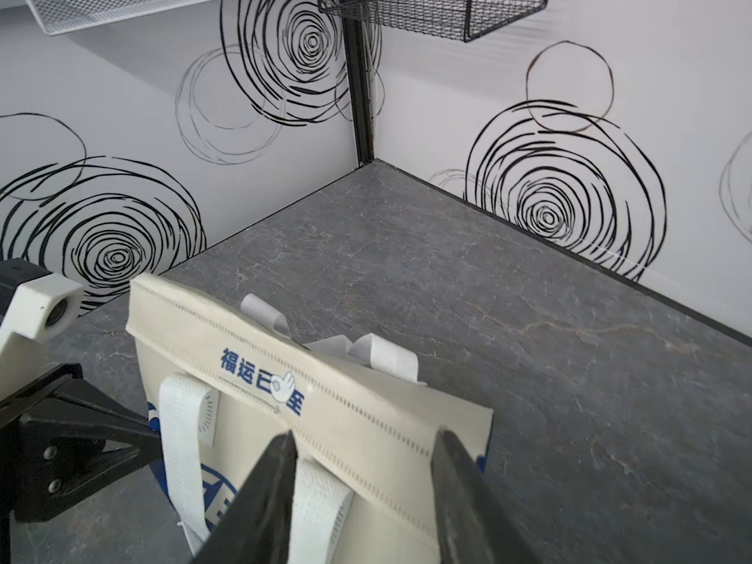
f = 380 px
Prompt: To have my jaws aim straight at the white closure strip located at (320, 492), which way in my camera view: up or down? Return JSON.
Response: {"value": "down"}

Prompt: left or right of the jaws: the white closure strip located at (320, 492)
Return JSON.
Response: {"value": "left"}

